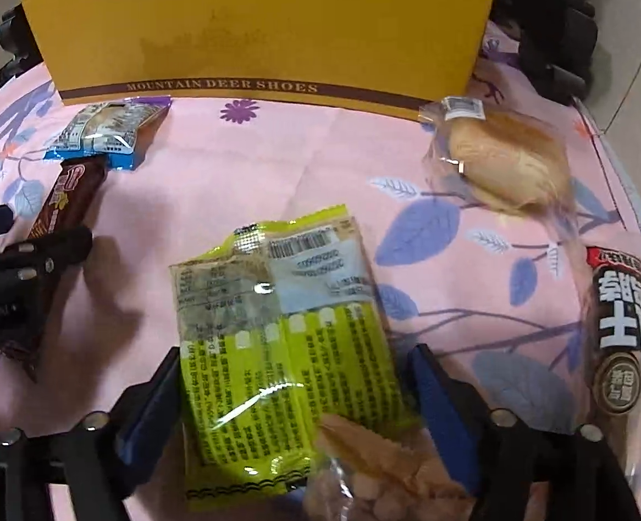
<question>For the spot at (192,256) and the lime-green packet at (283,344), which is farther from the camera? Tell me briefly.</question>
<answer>The spot at (192,256), by depth.</answer>
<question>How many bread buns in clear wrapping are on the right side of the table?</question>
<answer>One</answer>
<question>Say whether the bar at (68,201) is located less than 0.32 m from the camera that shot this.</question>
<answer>Yep</answer>
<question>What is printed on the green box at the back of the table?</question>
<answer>The box is yellow; it says "MOUNTAINTOP SHOES".</answer>
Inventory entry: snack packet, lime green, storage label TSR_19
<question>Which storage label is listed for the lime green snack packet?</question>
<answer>The storage label listed for the packet is TSR_19.</answer>
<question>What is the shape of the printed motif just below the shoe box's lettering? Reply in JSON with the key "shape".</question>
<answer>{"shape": "flower"}</answer>
